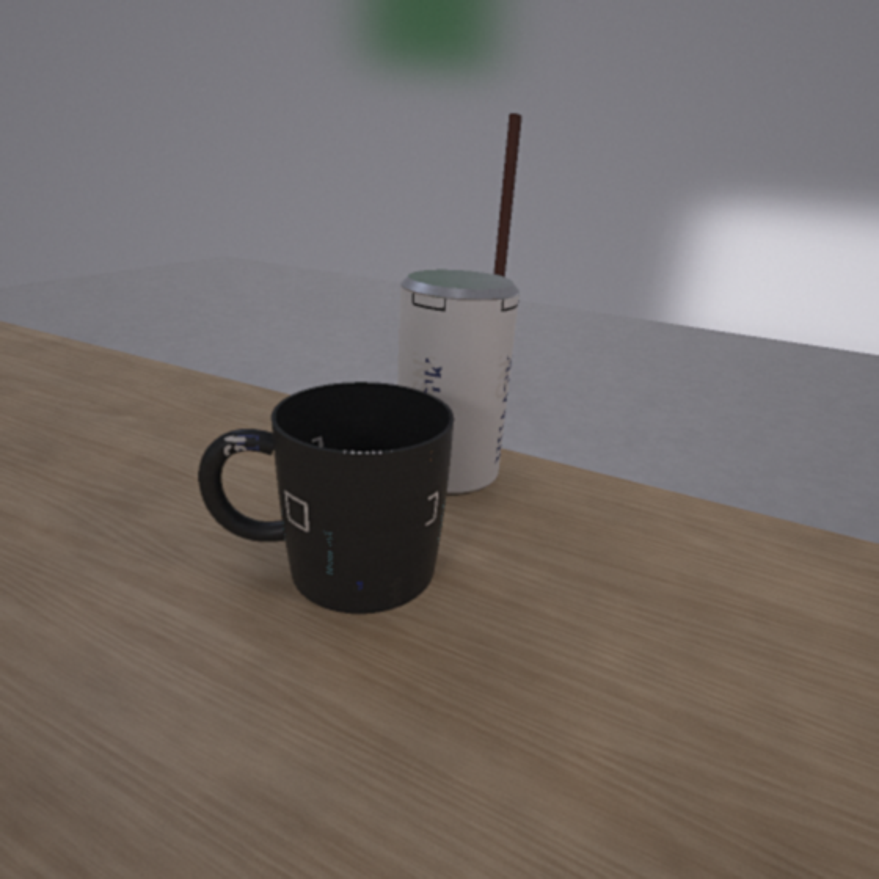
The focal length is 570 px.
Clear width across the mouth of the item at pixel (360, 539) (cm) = 7.4 cm
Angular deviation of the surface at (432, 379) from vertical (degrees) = 0°
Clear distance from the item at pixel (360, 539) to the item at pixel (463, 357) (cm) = 3.4 cm
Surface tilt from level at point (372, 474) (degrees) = 90°
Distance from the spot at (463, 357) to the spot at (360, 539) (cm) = 11.9 cm
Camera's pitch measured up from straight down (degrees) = 64°
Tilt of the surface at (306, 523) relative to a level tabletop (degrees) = 87°
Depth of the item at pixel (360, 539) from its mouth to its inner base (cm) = 7.4 cm
